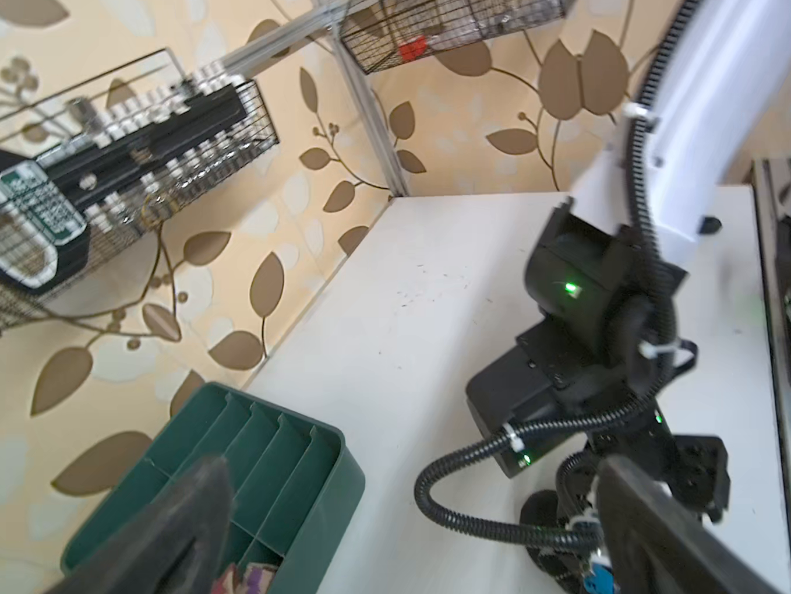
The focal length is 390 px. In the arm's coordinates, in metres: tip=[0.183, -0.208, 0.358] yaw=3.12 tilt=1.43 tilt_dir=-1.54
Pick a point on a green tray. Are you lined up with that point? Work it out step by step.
Green tray: at (297, 478)
Going straight down, the gripper lands: below the image
Gap right in the image ≈ -0.249 m
Gap up in the image ≈ 0.182 m
Image right, in the arm's axes = (cos(yaw), sin(yaw)) = (cos(3.12), sin(3.12)) = (-1.000, 0.022)
Image up, in the arm's axes = (-sin(yaw), cos(yaw)) = (-0.022, -1.000)
Move = gap right · image right + gap up · image up = -0.249 · (-1.000, 0.022) + 0.182 · (-0.022, -1.000) = (0.245, -0.187) m
Target = tip + move = (0.183, -0.208) + (0.245, -0.187) = (0.428, -0.395) m
Length of the move = √(0.245² + (-0.187)²) = 0.308 m
Lined up (within 0.02 m)? 0.308 ≥ 0.02, so no
